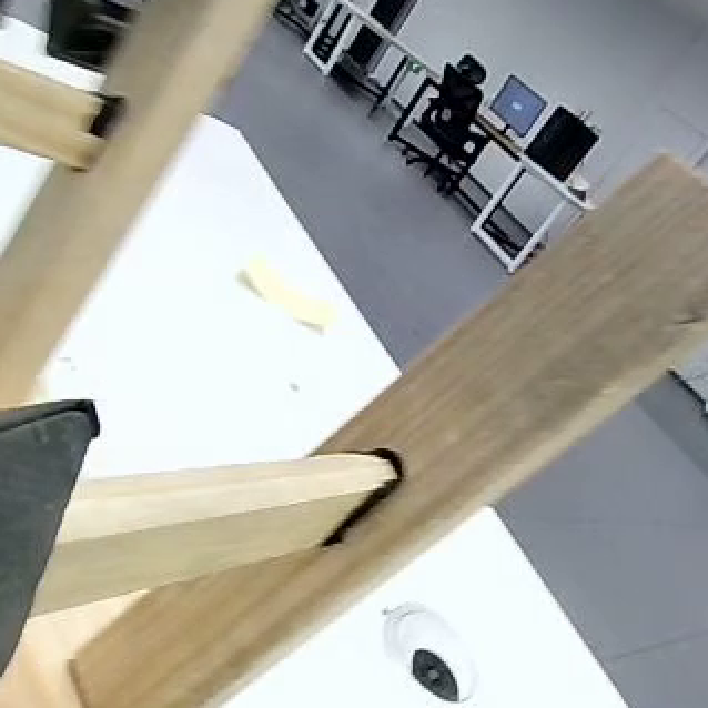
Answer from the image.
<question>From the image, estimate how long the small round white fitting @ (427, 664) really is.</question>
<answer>It measures roughly 5.9 cm.</answer>
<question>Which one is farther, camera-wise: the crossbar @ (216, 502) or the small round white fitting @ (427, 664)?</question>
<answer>The small round white fitting is farther.</answer>
